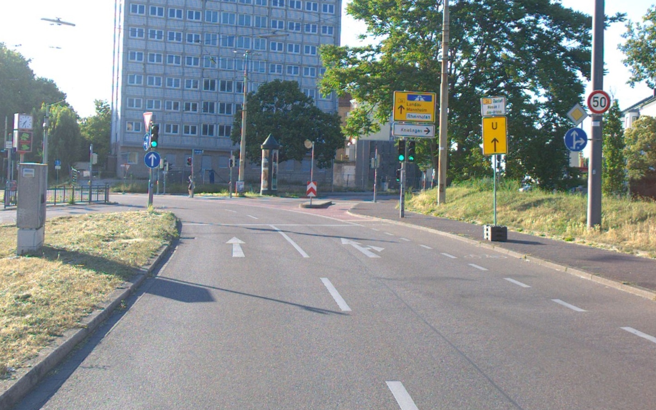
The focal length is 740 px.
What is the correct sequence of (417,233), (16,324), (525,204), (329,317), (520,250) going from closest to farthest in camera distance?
(16,324), (329,317), (520,250), (417,233), (525,204)

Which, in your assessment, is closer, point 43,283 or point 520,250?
point 43,283

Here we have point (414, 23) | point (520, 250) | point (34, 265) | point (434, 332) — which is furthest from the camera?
point (414, 23)

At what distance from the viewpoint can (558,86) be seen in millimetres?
48851

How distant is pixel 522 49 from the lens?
50576 mm

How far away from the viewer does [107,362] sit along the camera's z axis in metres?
6.12

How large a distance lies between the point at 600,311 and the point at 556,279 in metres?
2.88

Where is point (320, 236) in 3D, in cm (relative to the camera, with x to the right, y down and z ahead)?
(-21, 81, 1976)

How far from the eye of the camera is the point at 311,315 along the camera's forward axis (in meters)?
8.59

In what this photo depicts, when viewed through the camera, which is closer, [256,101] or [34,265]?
[34,265]

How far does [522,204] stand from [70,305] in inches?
798

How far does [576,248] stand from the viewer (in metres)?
16.5

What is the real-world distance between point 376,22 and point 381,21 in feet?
3.19

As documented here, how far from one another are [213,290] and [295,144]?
65692mm

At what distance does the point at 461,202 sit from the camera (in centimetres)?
3168

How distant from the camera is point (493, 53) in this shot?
4928 centimetres

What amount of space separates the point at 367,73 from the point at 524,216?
30.7 meters

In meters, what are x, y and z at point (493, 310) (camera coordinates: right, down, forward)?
(2.01, 1.21, 9.08)

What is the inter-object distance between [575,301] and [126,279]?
6152 mm

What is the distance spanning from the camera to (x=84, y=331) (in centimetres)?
701

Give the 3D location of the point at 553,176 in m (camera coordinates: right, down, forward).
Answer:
(14.87, -1.79, 49.27)

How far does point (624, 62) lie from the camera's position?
2480cm

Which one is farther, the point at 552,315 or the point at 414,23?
the point at 414,23
